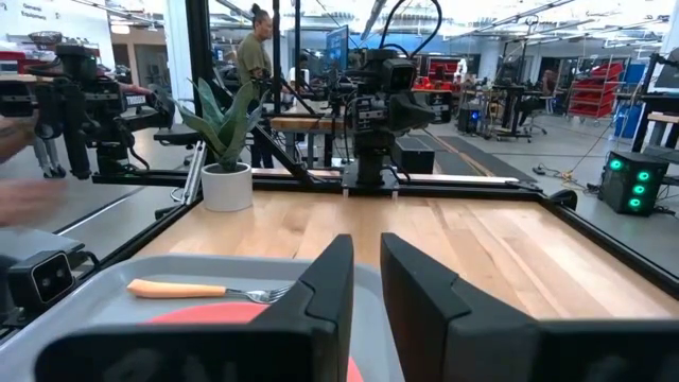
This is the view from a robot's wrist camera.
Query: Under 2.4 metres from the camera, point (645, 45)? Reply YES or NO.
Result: NO
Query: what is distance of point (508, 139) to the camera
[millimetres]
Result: Maybe 4999 millimetres.
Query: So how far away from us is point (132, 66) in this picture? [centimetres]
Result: I'd estimate 442.8 centimetres.
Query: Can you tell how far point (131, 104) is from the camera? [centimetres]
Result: 85.2 centimetres, roughly.
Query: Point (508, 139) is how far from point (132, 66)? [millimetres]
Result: ~5255 millimetres
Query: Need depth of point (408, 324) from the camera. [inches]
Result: Around 3.1 inches.
